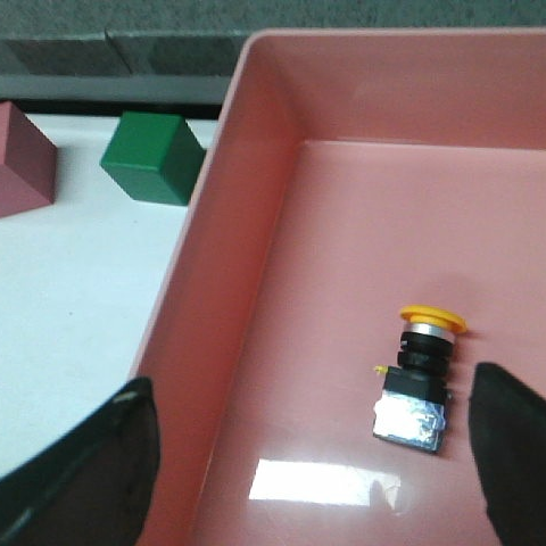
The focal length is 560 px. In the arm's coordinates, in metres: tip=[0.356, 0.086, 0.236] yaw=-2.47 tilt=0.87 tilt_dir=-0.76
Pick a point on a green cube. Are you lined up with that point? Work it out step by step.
Green cube: pixel (154, 156)
Going straight down, the gripper lands at: (386, 508)
Error right in the image ≈ -0.135 m
Error up in the image ≈ 0.217 m
Image right, in the arm's axes = (cos(yaw), sin(yaw)) = (cos(-2.47), sin(-2.47)) = (-0.783, -0.622)
Image up, in the arm's axes = (-sin(yaw), cos(yaw)) = (0.622, -0.783)
Move = error right · image right + error up · image up = -0.135 · (-0.783, -0.622) + 0.217 · (0.622, -0.783) = (0.241, -0.086) m
Goal = tip + move = (0.356, 0.086) + (0.241, -0.086) = (0.597, 0.000) m
Length of the move = √(0.241² + (-0.086)²) = 0.256 m
Lined up (within 0.02 m)? 0.256 ≥ 0.02, so no
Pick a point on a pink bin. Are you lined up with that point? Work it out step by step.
Pink bin: pixel (482, 175)
Going straight down, the gripper lands at: (386, 508)
Error right in the image ≈ 0.080 m
Error up in the image ≈ 0.199 m
Image right, in the arm's axes = (cos(yaw), sin(yaw)) = (cos(-2.47), sin(-2.47)) = (-0.783, -0.622)
Image up, in the arm's axes = (-sin(yaw), cos(yaw)) = (0.622, -0.783)
Move = error right · image right + error up · image up = 0.080 · (-0.783, -0.622) + 0.199 · (0.622, -0.783) = (0.061, -0.206) m
Goal = tip + move = (0.356, 0.086) + (0.061, -0.206) = (0.417, -0.120) m
Length of the move = √(0.061² + (-0.206)²) = 0.215 m
Lined up (within 0.02 m)? 0.215 ≥ 0.02, so no
